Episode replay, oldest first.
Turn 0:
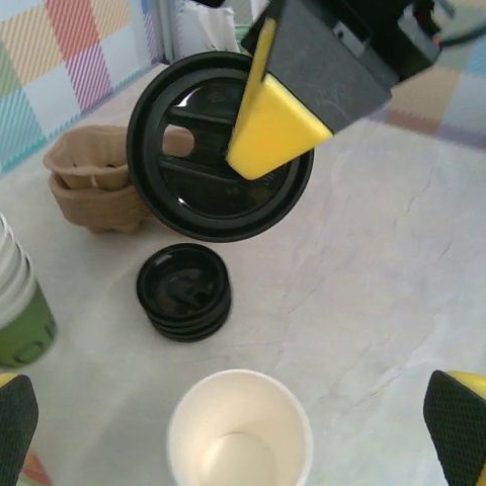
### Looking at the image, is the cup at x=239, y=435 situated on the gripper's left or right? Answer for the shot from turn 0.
Right.

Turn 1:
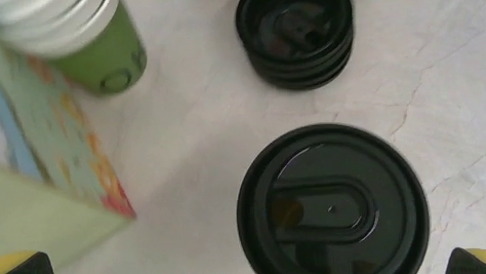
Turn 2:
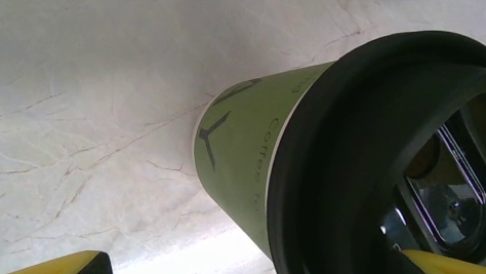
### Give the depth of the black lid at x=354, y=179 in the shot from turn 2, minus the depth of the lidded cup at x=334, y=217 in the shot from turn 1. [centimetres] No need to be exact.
-9 cm.

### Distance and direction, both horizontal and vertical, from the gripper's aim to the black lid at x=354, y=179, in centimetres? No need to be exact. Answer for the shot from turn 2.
Right: 2 cm; up: 2 cm.

